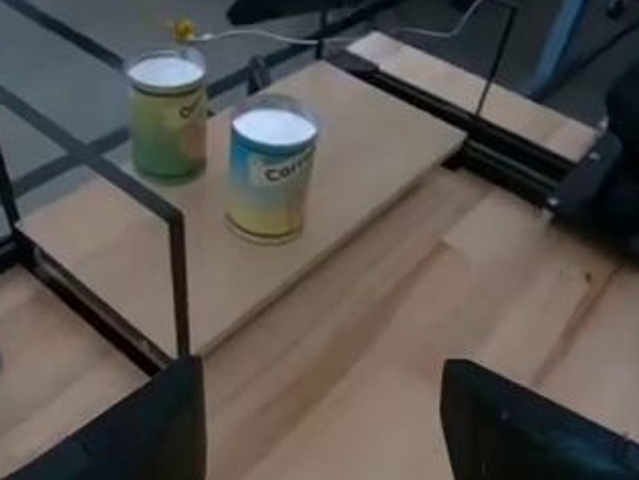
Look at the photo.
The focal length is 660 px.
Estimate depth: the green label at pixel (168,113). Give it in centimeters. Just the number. 52.9
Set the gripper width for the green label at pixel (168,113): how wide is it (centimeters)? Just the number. 6.0
